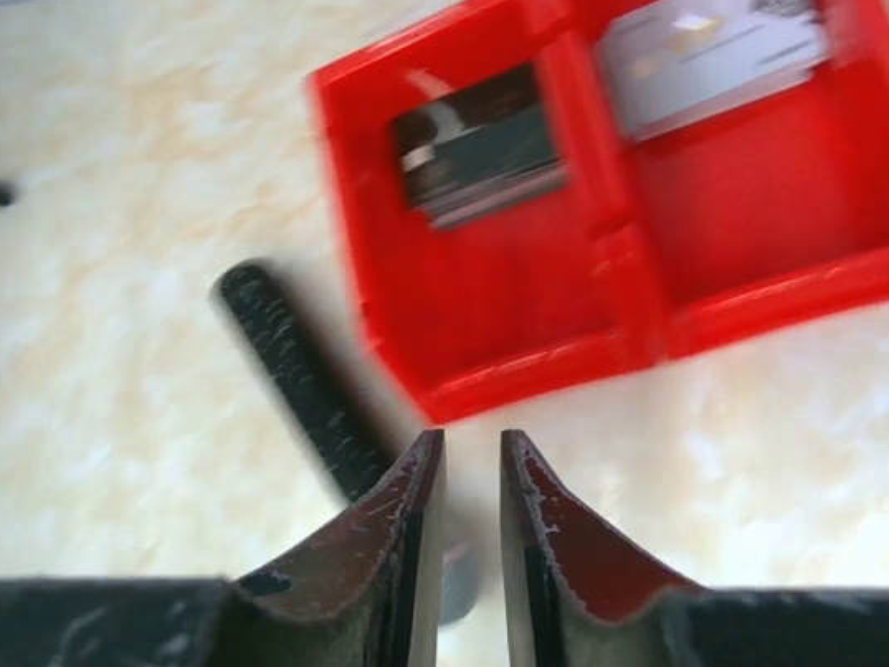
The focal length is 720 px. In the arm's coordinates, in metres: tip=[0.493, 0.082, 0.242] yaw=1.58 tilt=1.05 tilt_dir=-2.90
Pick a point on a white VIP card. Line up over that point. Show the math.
White VIP card: pixel (721, 45)
Spot straight below the gripper: (642, 442)
Error right in the picture ~ 0.046 m
Error up in the picture ~ 0.181 m
Picture right, in the arm's axes = (cos(yaw), sin(yaw)) = (cos(1.58), sin(1.58)) = (-0.009, 1.000)
Picture up, in the arm's axes = (-sin(yaw), cos(yaw)) = (-1.000, -0.009)
Move = error right * picture right + error up * picture up = 0.046 * (-0.009, 1.000) + 0.181 * (-1.000, -0.009) = (-0.181, 0.044) m
Goal = tip + move = (0.493, 0.082) + (-0.181, 0.044) = (0.312, 0.126) m
Length of the move = sqrt((-0.181)**2 + 0.044**2) = 0.186 m
Lined up before the move (within 0.02 m)? 0.186 >= 0.02, so no
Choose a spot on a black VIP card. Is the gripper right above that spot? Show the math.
Black VIP card: pixel (478, 157)
Spot straight below the gripper: (642, 442)
Error right in the picture ~ -0.076 m
Error up in the picture ~ 0.146 m
Picture right, in the arm's axes = (cos(yaw), sin(yaw)) = (cos(1.58), sin(1.58)) = (-0.009, 1.000)
Picture up, in the arm's axes = (-sin(yaw), cos(yaw)) = (-1.000, -0.009)
Move = error right * picture right + error up * picture up = -0.076 * (-0.009, 1.000) + 0.146 * (-1.000, -0.009) = (-0.145, -0.077) m
Goal = tip + move = (0.493, 0.082) + (-0.145, -0.077) = (0.348, 0.005) m
Length of the move = sqrt((-0.145)**2 + (-0.077)**2) = 0.164 m
Lined up (within 0.02 m)? 0.164 >= 0.02, so no
